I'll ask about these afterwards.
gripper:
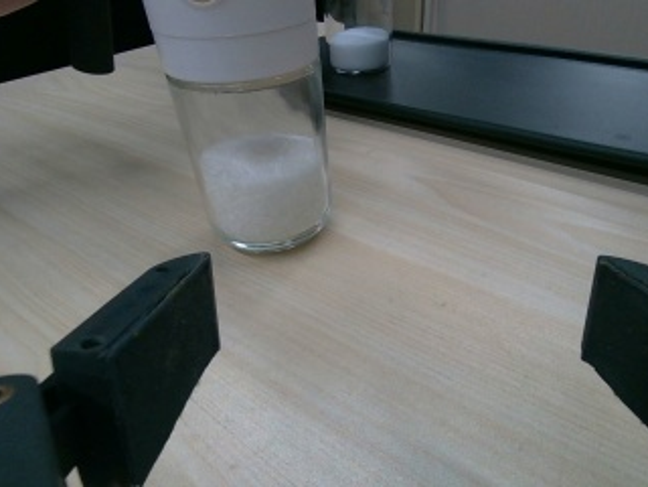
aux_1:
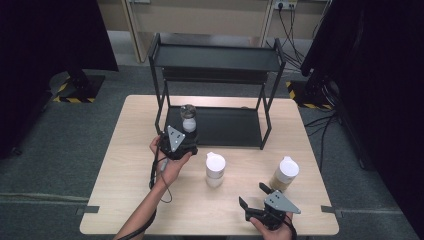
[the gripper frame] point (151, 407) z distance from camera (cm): 7.0
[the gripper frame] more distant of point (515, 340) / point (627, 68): point (627, 68)
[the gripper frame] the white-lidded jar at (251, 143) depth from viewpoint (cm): 16.8
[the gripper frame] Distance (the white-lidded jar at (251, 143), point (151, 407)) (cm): 11.7
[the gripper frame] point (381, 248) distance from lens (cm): 20.7
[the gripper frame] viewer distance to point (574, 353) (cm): 15.1
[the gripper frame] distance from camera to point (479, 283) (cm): 18.3
